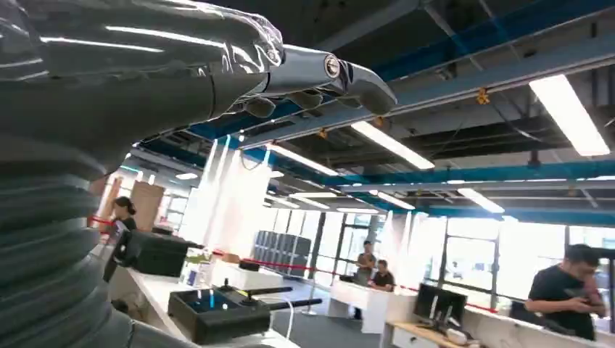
the surface at (264, 316) distance from viewpoint: 52.3 centimetres
the surface at (230, 312) z-depth: 50.4 centimetres
the surface at (230, 312) to the surface at (264, 316) dist: 5.7 centimetres
